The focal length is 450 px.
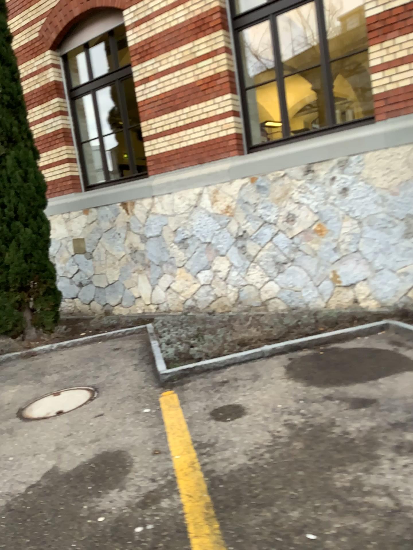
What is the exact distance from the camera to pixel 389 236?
4.80 meters

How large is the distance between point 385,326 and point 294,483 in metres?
2.66

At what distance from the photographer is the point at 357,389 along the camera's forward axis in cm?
321

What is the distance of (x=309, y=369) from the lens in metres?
3.75

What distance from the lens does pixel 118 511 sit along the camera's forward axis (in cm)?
229

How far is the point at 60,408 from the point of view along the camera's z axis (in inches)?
152

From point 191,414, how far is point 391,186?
10.2 feet

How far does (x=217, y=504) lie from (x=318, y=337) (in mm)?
2534

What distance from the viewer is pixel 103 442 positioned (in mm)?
3078

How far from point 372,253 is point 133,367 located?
9.38 ft

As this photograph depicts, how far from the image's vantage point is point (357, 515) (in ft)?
6.46

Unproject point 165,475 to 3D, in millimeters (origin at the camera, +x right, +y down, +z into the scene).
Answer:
(-224, 1159, 2549)

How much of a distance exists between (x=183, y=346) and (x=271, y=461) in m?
2.14

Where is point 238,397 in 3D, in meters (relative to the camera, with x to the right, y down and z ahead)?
(0.25, 0.98, 3.44)

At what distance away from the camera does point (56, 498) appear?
8.21ft

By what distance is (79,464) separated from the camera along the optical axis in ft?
9.30

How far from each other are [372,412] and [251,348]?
5.86 ft

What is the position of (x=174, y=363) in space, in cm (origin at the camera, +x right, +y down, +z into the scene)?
(-30, 92, 440)
